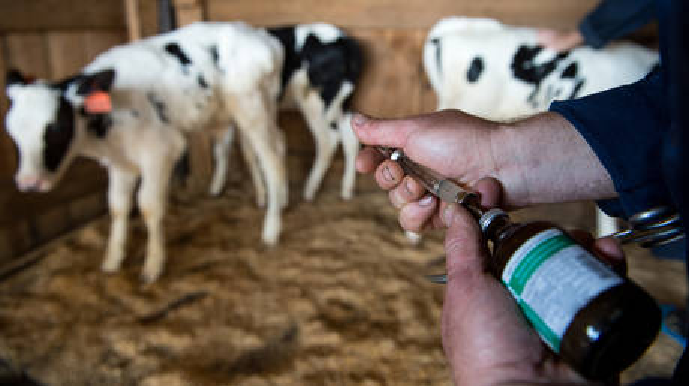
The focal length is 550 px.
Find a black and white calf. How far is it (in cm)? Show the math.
Position in the image: (153, 121)
Edge pixels: (21, 157), (279, 86)
Apparent size = sqrt((279 - 21)^2 + (157 - 86)^2) = 268 px
Actual size: about 85.0 cm
Distance from the camera = focal length * actual size / apparent size = 550 * 85.0 / 268 = 174.4 cm
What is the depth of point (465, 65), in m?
1.910
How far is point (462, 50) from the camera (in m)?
1.912
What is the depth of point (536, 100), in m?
1.797
